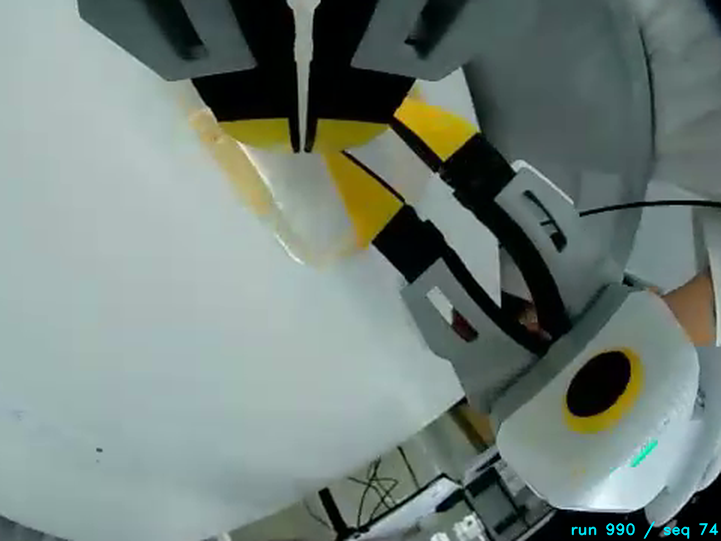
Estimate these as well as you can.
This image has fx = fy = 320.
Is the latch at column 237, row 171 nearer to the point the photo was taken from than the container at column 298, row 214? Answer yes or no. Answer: yes
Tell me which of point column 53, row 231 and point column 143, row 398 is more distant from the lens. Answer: point column 143, row 398
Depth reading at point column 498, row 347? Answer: 11.2 centimeters
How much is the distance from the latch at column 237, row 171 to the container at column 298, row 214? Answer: 6.2 centimeters
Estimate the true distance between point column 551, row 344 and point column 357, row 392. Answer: 35.5 centimeters
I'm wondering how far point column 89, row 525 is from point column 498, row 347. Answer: 86.8 centimeters
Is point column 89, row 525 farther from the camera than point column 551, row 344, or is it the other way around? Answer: point column 89, row 525
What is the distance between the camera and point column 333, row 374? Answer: 37.8 centimeters
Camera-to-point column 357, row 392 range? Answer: 42.5 centimeters
